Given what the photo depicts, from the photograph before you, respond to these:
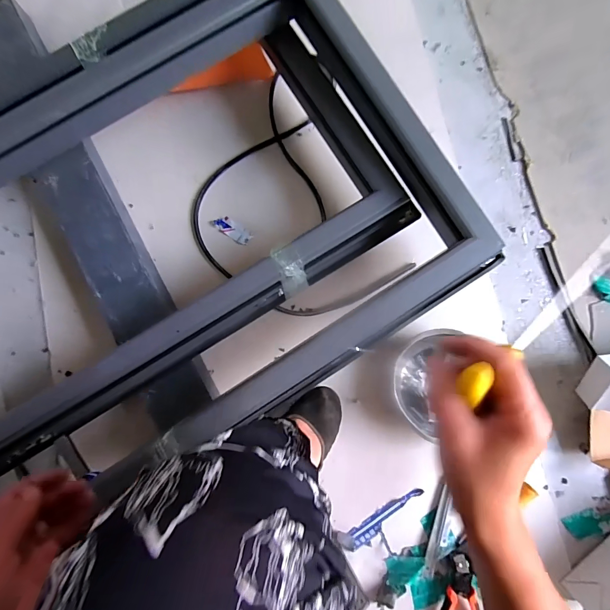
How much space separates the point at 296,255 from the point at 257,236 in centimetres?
17.4

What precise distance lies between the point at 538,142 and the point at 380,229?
395 mm

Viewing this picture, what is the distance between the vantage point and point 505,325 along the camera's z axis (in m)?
0.68

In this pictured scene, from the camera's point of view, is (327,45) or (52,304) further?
(52,304)

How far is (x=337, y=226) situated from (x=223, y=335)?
255 millimetres

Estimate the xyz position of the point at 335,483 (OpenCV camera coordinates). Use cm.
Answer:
(5.3, 31.0, 64.0)

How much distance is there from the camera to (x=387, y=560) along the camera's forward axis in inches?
24.44

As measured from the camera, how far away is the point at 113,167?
2.283ft

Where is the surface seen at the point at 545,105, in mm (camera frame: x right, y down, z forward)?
(479, -397, 735)

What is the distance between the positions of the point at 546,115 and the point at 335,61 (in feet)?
1.50

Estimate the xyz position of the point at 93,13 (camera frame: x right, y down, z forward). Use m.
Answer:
(-0.430, -0.592, 0.749)

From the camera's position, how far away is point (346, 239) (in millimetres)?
569

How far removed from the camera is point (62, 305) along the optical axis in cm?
69.0

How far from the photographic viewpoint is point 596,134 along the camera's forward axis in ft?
2.35

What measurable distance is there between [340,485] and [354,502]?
3.8 cm

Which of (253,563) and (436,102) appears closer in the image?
(253,563)

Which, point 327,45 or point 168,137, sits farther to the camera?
point 168,137

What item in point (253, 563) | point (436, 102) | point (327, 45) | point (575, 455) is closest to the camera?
point (253, 563)

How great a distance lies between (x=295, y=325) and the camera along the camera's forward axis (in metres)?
0.67

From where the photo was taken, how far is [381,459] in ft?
2.15

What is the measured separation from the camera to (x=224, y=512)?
147 mm

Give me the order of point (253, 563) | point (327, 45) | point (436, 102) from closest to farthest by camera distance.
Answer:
point (253, 563)
point (327, 45)
point (436, 102)

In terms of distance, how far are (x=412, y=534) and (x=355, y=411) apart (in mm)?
223
